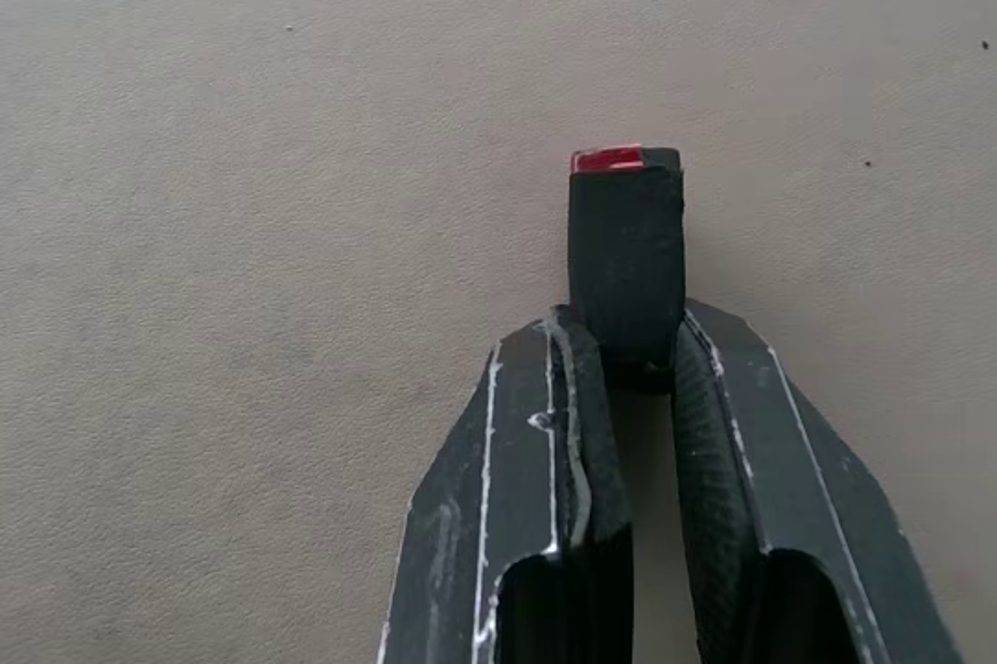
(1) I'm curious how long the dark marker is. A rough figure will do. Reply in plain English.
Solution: About 32 millimeters, I think.
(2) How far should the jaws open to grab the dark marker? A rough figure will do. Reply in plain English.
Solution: About 15 millimeters across.
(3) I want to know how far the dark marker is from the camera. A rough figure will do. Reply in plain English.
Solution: That's 94 millimeters.
